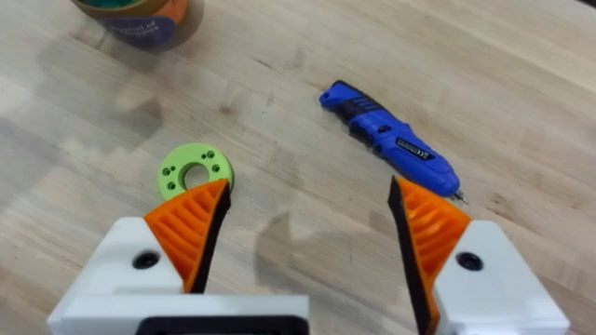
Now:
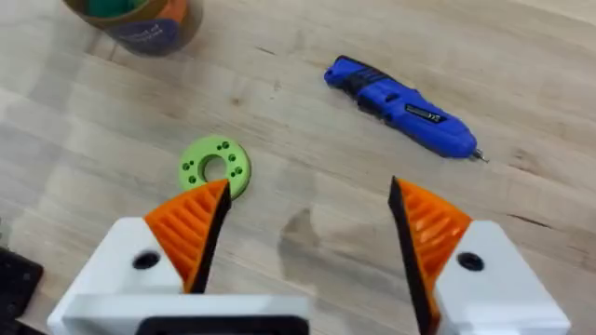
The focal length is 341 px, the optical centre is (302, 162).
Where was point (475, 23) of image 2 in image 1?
[469, 66]
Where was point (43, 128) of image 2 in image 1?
[15, 111]
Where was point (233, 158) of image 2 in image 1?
[216, 169]
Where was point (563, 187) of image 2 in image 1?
[533, 235]
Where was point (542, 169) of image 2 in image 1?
[516, 216]
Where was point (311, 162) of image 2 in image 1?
[296, 182]
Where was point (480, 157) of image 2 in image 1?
[460, 198]
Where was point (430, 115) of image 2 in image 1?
[419, 152]
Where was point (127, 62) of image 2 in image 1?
[116, 54]
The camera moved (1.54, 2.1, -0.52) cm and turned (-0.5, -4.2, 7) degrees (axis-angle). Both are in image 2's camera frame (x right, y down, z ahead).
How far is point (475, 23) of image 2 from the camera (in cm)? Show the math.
In image 1: (469, 66)
Lens distortion: small
Corrected for the turn = (469, 66) rotated by (0.5, 4.2, -7) degrees = (488, 37)
Shift in y = 37 − 23 = 14 px
Pixels from centre = 37 − 162 = -125 px
Depth = (focal length × move down − pixels from centre × move ahead) ÷ shift = (341 × 2.1 − (-125) × (-0.52)) ÷ 14 = (716.1 − 65) ÷ 14 = 651.1 ÷ 14 = 46.5 cm
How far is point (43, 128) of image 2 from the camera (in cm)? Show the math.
In image 1: (15, 111)
Lens distortion: small
Corrected for the turn = (15, 111) rotated by (0.5, 4.2, -7) degrees = (51, 143)
Shift in y = 143 − 128 = 15 px
Pixels from centre = 143 − 162 = -19 px
Depth = (focal length × move down − pixels from centre × move ahead) ÷ shift = (341 × 2.1 − (-19) × (-0.52)) ÷ 15 = (716.1 − 9.88) ÷ 15 = 706.22 ÷ 15 = 47.1 cm
